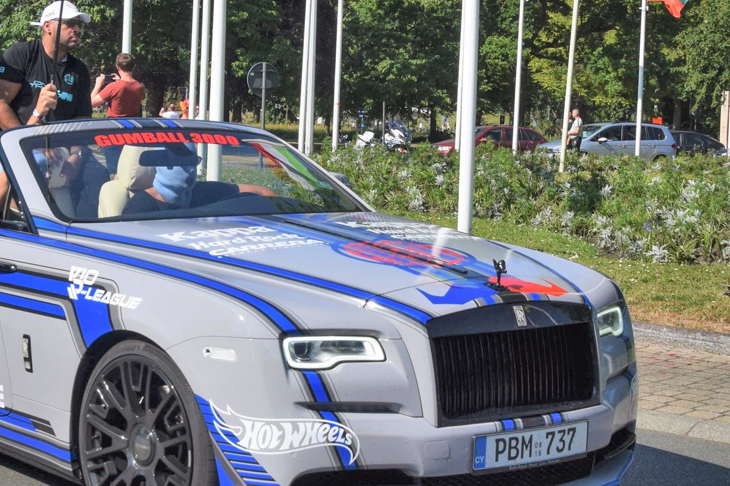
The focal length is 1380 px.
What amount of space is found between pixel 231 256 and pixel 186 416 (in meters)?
0.63

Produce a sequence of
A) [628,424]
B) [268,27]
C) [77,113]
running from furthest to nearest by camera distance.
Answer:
[268,27]
[77,113]
[628,424]

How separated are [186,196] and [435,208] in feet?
44.4

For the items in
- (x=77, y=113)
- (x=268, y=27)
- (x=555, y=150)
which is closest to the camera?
(x=77, y=113)

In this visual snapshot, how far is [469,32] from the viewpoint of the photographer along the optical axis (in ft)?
46.2

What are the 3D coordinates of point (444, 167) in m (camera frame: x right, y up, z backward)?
(1.11, 1.06, -19.64)

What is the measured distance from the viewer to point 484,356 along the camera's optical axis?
4632 mm

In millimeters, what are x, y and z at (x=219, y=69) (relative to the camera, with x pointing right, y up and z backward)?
(-1906, 2291, -18057)

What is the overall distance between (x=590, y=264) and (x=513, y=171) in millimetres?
4819

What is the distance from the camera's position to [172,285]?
15.3 feet

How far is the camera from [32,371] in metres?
5.20

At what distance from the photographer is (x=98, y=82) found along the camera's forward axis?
11.4m

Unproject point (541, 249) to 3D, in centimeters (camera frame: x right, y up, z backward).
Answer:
(182, -6, -1470)

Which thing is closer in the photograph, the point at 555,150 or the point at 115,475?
the point at 115,475

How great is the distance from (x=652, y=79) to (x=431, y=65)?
1199cm

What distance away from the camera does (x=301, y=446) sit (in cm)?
437

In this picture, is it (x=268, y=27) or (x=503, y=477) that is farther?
(x=268, y=27)

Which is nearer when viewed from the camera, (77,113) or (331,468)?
(331,468)

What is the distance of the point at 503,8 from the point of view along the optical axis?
55912mm

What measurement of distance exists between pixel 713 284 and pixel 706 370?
3.00m

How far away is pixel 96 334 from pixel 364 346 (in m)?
1.05

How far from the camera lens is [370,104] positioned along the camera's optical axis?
61734 millimetres

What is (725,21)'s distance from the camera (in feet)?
116
